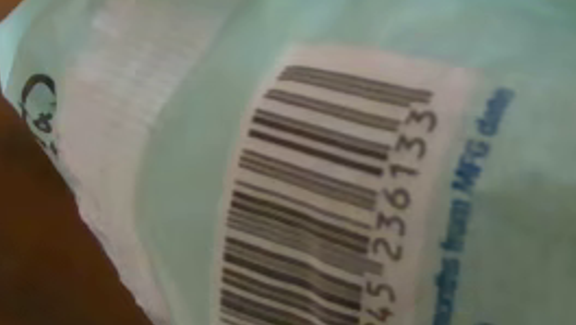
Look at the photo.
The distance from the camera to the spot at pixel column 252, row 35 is 7 centimeters.
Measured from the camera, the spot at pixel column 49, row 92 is 8 centimeters away.
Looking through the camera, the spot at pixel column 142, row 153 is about 7 centimeters away.
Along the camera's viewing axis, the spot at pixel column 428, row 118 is 6 centimeters out.
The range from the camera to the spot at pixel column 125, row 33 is 7 centimeters.
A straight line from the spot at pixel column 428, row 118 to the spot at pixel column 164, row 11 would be 3 centimeters long.
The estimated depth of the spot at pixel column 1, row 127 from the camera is 10 centimeters.
